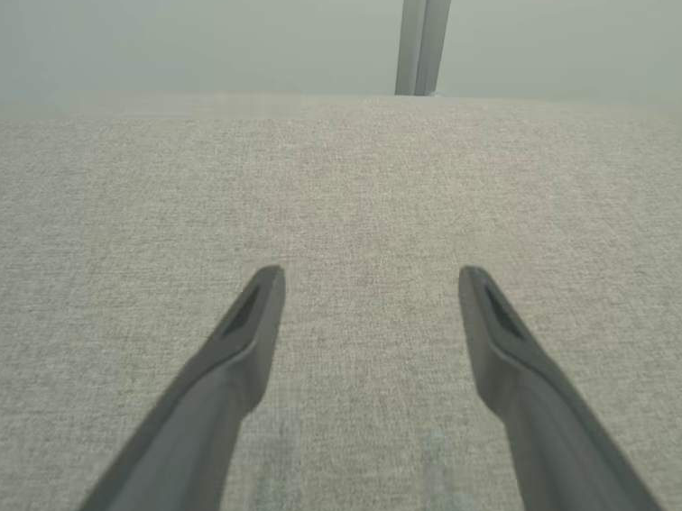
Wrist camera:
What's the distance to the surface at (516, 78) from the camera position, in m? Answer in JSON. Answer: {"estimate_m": 0.703}
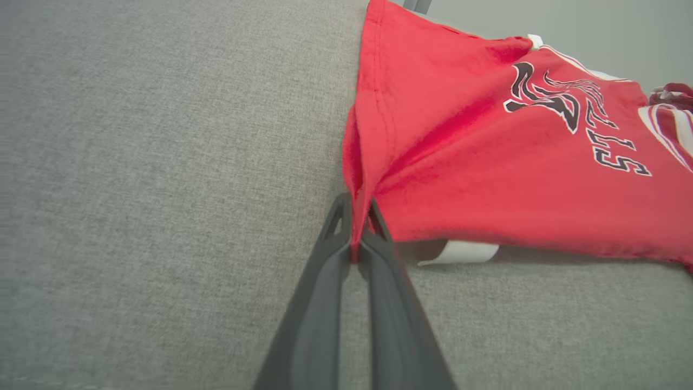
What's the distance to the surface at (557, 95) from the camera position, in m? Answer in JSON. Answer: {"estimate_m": 0.232}
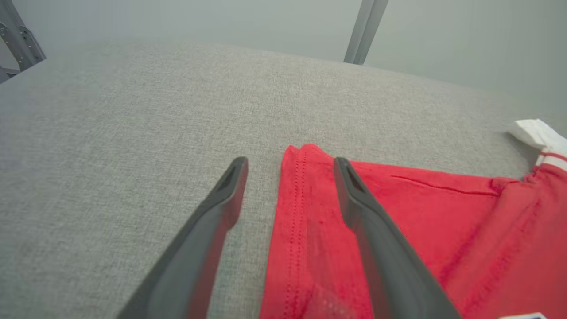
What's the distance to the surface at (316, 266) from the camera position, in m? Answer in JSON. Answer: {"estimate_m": 0.121}
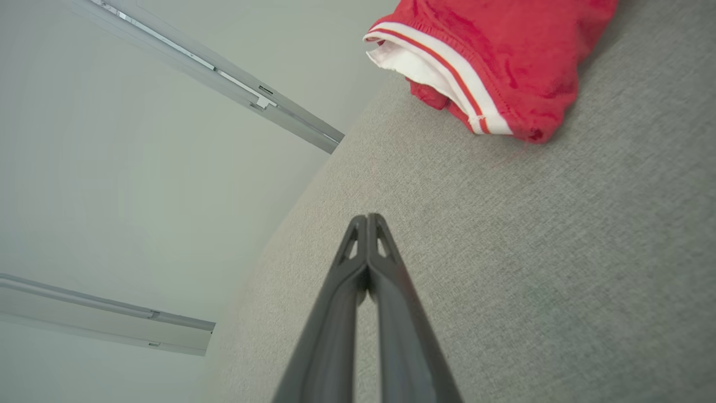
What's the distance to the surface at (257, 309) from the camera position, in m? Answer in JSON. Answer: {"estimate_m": 0.428}
